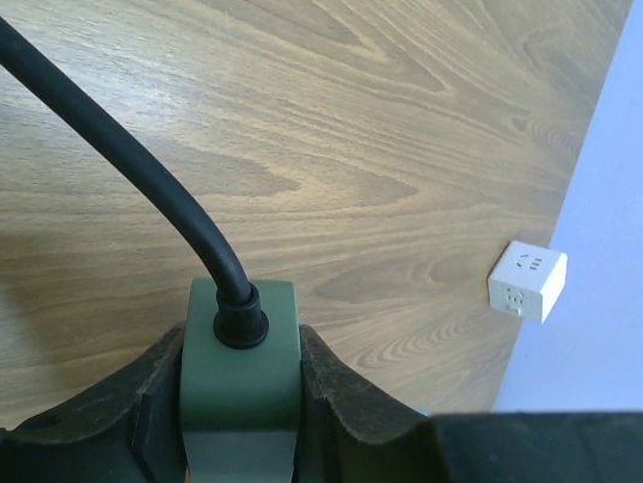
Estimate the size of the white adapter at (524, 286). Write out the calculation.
Actual span ≈ 7.8 cm
Endpoints: (515, 315), (537, 247)
Span in the image = √((537 - 515)² + (315 - 247)²) = 71 px
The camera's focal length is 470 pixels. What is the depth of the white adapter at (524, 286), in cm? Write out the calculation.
Depth = focal length × actual span / span in the image = 470 × 7.8 / 71 = 51.6 cm
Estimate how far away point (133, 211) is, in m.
0.187
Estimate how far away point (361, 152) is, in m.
0.281
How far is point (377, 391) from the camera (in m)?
0.091
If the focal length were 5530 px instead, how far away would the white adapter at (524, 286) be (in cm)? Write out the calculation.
Depth = focal length × actual span / span in the image = 5530 × 7.8 / 71 = 607.5 cm
